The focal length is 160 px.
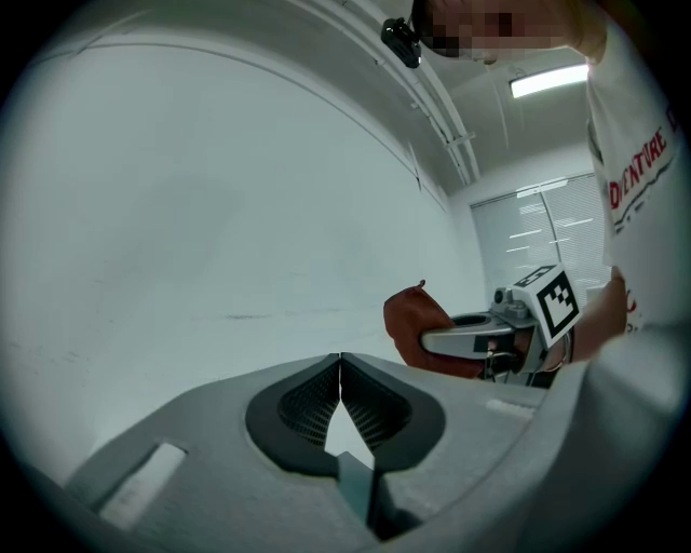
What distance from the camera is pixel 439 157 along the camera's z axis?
2.29 metres

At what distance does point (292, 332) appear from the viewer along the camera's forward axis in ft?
1.35

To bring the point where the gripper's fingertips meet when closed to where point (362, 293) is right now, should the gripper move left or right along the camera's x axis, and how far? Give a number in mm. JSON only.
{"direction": "right", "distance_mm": 58}

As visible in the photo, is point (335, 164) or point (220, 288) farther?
point (335, 164)

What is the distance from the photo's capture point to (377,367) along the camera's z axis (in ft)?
0.28

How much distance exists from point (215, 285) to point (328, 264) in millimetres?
328

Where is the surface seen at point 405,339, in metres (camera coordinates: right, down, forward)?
(0.075, 0.081, 0.186)

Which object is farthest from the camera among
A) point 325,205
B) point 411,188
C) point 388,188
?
point 411,188

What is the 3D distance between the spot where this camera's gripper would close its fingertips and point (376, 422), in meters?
0.05

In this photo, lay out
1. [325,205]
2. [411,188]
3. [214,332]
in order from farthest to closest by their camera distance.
[411,188], [325,205], [214,332]

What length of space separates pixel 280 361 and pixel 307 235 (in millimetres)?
365

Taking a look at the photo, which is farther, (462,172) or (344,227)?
(462,172)

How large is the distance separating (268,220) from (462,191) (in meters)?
2.96

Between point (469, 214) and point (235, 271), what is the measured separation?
289.5cm

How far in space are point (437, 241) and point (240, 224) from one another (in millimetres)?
1506

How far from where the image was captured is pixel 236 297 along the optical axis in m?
0.34

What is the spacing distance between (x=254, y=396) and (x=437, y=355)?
19.0cm

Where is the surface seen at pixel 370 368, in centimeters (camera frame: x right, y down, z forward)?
(1.5, 5.4, 8.5)

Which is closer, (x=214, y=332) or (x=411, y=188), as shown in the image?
(x=214, y=332)

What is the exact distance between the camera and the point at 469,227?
2.05m

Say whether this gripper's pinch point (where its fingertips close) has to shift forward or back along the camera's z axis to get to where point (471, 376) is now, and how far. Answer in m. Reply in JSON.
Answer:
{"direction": "forward", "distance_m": 0.038}

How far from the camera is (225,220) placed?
335 mm

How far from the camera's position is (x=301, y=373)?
80 mm

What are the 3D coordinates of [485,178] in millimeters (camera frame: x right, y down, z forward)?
(2179, -1487, 1846)

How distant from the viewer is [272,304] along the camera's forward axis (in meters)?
0.39

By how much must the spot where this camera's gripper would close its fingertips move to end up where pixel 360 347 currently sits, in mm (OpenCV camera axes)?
(47, 213, 453)

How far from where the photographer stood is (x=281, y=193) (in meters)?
0.45
